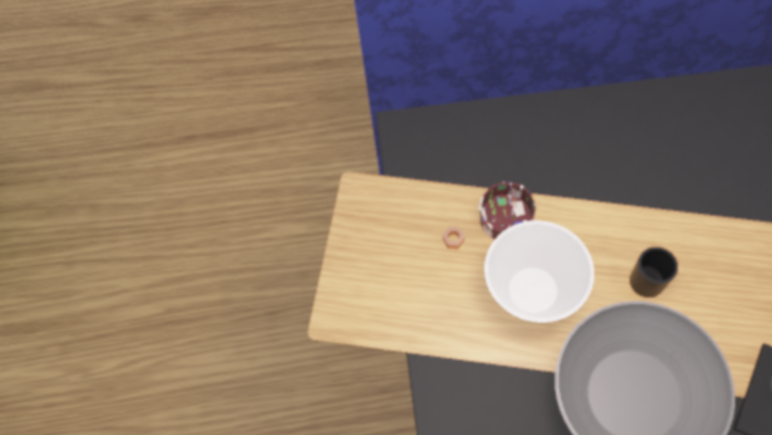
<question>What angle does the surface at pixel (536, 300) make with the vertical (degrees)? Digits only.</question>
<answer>90</answer>
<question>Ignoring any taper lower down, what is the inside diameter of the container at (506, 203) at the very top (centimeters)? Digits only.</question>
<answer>7.1</answer>
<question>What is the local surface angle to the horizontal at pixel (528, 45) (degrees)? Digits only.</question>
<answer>90</answer>
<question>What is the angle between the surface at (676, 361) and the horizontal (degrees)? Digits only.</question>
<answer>39</answer>
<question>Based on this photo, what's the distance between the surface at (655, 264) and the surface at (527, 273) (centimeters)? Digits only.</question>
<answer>16.6</answer>
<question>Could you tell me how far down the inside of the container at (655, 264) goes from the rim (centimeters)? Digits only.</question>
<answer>5.3</answer>
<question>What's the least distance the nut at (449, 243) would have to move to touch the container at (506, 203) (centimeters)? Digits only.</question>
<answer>2.9</answer>
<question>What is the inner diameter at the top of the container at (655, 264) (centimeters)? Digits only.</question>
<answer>4.3</answer>
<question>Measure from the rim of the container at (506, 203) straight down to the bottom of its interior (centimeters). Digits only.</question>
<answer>3.0</answer>
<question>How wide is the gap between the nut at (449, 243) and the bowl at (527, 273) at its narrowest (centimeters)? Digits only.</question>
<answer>6.5</answer>
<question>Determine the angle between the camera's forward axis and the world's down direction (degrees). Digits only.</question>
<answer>27</answer>
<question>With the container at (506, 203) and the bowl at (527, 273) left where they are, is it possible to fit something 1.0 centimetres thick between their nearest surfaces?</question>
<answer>yep</answer>
